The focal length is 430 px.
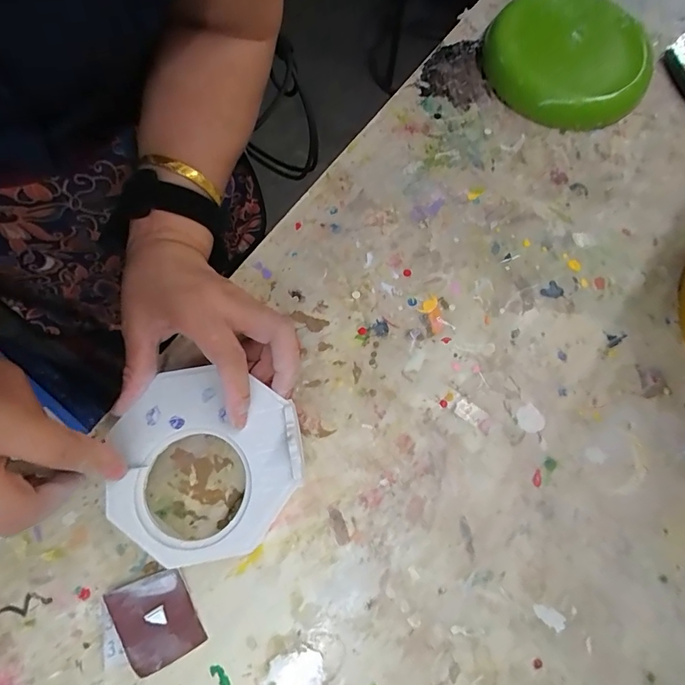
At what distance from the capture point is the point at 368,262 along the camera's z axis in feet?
1.143

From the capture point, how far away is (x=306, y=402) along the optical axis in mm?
317

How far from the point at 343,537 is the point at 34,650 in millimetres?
199

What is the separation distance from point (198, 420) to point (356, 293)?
14.9cm

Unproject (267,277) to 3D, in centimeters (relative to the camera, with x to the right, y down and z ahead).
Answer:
(-5.9, -5.2, 34.4)

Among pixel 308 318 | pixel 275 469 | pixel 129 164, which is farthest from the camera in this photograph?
pixel 129 164

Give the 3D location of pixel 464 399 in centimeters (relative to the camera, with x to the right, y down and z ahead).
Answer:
(9.0, 4.2, 31.9)

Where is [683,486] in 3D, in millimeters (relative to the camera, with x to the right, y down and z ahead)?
(243, 102, 307)

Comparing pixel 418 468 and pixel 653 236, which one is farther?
pixel 653 236

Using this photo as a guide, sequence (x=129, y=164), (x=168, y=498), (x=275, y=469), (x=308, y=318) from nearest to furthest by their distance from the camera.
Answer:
(x=275, y=469), (x=168, y=498), (x=308, y=318), (x=129, y=164)

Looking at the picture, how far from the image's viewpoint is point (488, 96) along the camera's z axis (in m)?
0.387

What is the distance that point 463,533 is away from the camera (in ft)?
0.968

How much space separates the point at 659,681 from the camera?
0.270 metres

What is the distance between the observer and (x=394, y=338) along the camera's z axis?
0.331 m

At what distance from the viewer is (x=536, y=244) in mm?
353

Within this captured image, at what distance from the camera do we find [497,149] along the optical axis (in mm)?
376

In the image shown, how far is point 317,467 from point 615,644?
0.720ft

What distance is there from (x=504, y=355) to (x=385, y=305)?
98mm

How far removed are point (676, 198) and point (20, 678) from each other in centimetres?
58.5

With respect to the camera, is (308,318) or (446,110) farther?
(446,110)

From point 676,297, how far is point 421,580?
291mm

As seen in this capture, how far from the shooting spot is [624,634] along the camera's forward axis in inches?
10.93

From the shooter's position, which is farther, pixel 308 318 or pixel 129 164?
pixel 129 164
